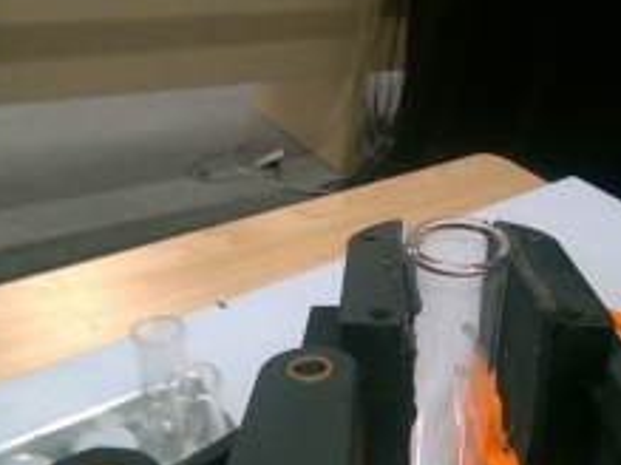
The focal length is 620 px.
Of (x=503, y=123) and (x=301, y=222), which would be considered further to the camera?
(x=503, y=123)

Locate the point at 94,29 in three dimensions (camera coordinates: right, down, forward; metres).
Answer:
(-0.461, -0.439, 1.425)

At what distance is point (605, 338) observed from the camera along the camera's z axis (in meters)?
0.07

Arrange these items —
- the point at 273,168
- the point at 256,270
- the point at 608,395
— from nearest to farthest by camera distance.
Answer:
the point at 608,395
the point at 256,270
the point at 273,168

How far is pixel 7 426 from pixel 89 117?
2063mm

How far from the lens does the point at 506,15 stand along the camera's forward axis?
52.03 inches

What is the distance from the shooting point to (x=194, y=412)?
188 mm

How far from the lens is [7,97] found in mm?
1405

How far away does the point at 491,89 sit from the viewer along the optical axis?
1.39 metres

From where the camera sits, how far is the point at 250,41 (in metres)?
1.63

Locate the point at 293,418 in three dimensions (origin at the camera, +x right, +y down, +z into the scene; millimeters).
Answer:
(-2, 20, 65)

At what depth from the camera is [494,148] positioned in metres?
1.46

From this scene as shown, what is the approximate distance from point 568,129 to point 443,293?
4.316ft

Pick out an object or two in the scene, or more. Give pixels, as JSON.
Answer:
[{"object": "glass test tube", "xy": [443, 406]}]

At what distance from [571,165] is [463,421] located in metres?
1.31

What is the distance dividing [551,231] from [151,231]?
1.32 meters

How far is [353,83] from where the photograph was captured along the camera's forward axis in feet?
6.02

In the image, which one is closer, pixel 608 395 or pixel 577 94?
pixel 608 395
